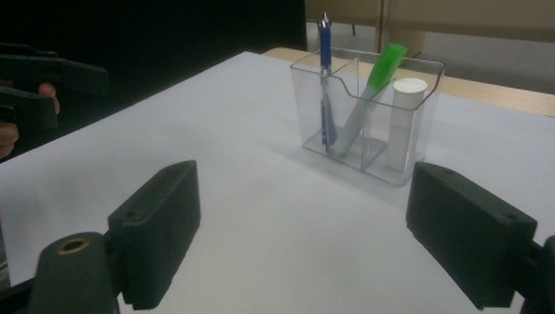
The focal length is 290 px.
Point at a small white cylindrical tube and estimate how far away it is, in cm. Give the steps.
Position in the image: (409, 88)
Opposite edges: (400, 171), (411, 78)
Apparent size = √((411 − 400)² + (171 − 78)²) = 94 px
Actual size ≈ 8.2 cm
Depth = focal length × actual size ÷ apparent size = 290 × 8.2 ÷ 94 = 25.3 cm
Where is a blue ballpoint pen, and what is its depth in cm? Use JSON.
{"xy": [325, 25], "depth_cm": 29.8}
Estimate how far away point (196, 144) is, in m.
0.387
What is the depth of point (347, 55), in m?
0.299
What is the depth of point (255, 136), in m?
0.380
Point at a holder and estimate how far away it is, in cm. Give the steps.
Position in the image: (364, 127)
Opposite edges: (296, 94), (428, 126)
Apparent size = √((428 − 296)² + (126 − 94)²) = 136 px
Actual size ≈ 12.9 cm
Depth = focal length × actual size ÷ apparent size = 290 × 12.9 ÷ 136 = 27.5 cm
